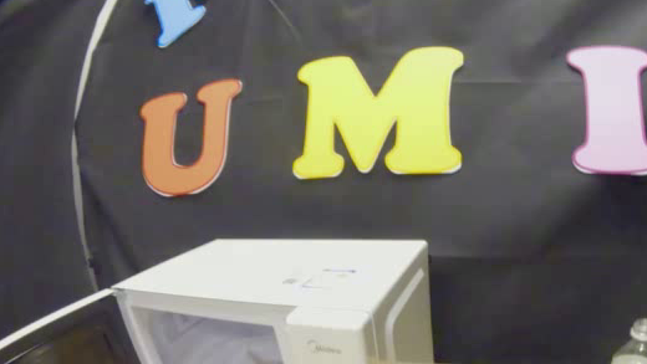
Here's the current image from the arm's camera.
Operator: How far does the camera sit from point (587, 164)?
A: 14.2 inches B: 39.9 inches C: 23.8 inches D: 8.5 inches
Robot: C
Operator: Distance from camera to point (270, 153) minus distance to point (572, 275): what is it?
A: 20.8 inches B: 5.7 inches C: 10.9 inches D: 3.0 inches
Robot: C
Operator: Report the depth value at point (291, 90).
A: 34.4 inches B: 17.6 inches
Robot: A
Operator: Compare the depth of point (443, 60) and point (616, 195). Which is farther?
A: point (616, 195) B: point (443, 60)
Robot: B
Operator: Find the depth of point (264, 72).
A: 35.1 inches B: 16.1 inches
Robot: A
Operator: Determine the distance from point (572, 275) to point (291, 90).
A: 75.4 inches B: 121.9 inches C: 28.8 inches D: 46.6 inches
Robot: C
